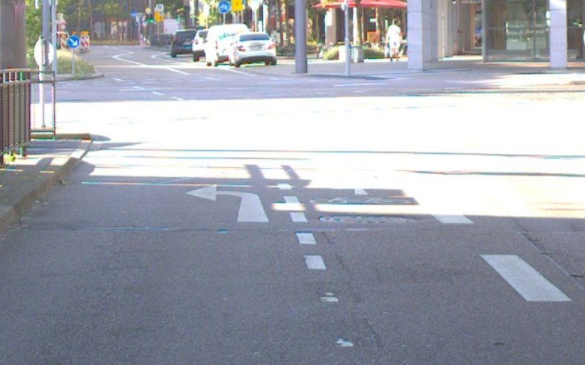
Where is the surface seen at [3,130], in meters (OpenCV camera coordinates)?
(-2.74, -0.49, 24.32)

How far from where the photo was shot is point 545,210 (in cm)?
2148

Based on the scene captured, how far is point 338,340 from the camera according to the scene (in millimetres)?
12501

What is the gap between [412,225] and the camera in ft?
64.5

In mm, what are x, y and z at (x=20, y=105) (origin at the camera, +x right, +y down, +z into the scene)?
(-2771, -776, 26111)

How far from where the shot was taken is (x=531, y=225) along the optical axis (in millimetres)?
20070

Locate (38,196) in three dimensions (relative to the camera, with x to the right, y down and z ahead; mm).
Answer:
(-2111, 113, 21338)

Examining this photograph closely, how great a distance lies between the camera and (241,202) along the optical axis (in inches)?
870

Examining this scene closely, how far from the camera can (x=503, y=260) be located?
664 inches

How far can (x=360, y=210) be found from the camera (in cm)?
2131

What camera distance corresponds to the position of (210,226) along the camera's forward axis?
1953 centimetres

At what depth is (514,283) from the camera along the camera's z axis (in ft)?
50.4
